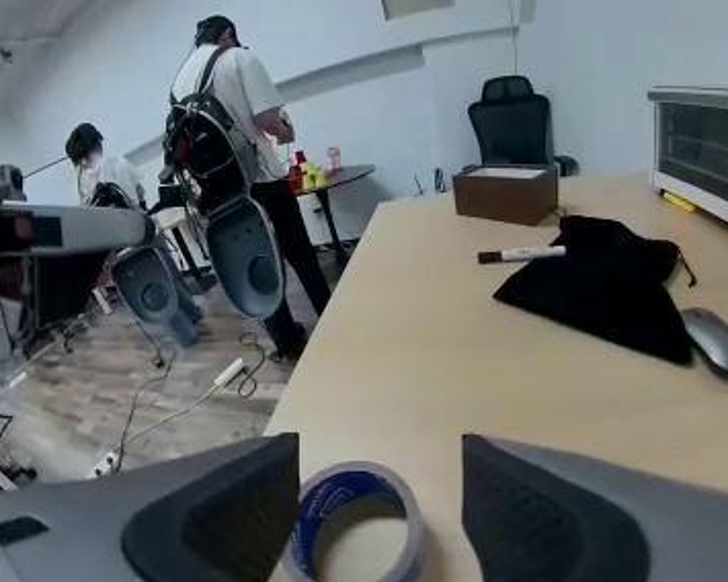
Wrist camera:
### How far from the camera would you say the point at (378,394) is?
The camera is 0.31 metres from the point at (378,394).

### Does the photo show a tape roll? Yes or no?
yes

